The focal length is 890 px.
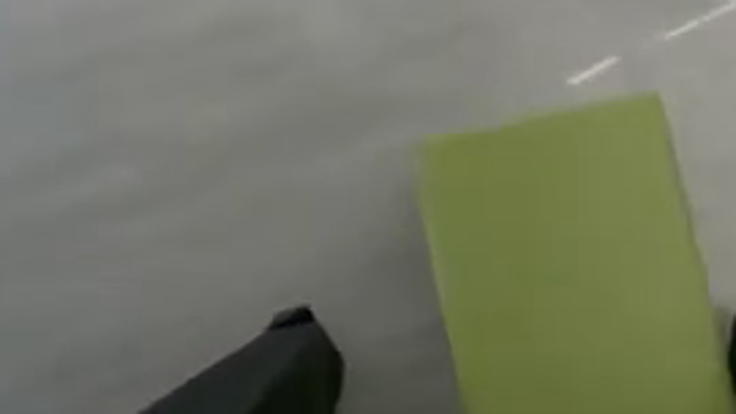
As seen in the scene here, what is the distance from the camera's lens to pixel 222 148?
115 millimetres

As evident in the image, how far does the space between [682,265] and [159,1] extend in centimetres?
7.3

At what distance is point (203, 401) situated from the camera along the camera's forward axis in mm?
81

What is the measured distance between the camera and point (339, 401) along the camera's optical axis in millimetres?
112

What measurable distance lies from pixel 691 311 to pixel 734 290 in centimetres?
2.4

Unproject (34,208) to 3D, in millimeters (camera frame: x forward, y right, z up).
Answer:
(116, -42, 0)

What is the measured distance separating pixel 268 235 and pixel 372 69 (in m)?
0.025

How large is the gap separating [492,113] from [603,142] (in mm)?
23

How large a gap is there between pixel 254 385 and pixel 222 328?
0.030 metres

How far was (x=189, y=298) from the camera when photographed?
114mm

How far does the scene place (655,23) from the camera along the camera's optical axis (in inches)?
4.36

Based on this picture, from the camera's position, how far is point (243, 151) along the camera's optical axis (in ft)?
0.376

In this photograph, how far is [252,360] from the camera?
0.298 feet

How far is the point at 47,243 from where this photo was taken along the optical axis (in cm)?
11.6

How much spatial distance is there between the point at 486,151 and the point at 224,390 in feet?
0.116

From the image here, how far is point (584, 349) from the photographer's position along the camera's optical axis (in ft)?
0.293

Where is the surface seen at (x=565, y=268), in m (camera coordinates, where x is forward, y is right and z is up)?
(0.090, 0.021, -0.006)

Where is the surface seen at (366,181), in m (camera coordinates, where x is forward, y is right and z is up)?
(0.113, 0.000, 0.003)
